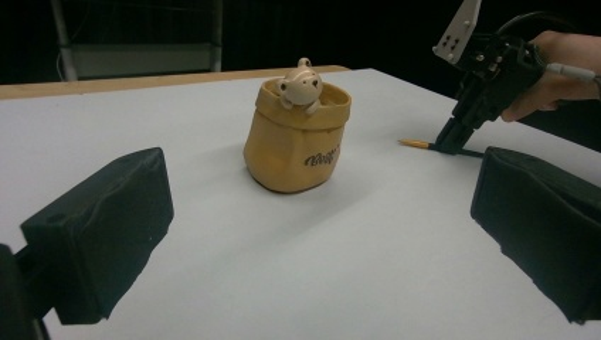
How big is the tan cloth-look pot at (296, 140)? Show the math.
Physical size ≈ 10.1 cm
Opposite edges: (281, 191), (313, 68)
Size in the image = √((313 - 281)² + (191 - 68)²) = 127 px
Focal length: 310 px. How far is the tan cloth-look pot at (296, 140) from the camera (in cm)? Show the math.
Depth = focal length · physical size / size in the image = 310 · 10.1 / 127 = 24.7 cm
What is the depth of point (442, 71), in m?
1.074
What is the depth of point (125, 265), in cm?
6.8
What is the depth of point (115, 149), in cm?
27.6
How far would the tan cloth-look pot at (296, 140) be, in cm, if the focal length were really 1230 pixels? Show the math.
Depth = focal length · physical size / size in the image = 1230 · 10.1 / 127 = 97.8 cm
